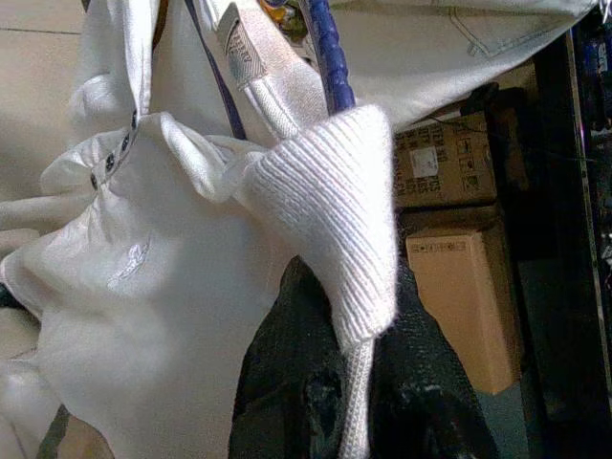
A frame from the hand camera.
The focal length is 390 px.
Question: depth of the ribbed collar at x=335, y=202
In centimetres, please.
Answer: 6.0 cm

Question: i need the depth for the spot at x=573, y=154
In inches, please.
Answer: 31.4 in

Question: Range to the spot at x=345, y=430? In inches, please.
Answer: 2.4 in

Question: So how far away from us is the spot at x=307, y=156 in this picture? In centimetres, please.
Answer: 6.2 cm

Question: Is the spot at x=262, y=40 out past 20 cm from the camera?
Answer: no

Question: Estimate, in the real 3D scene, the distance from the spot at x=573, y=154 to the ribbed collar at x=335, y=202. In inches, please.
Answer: 36.8 in

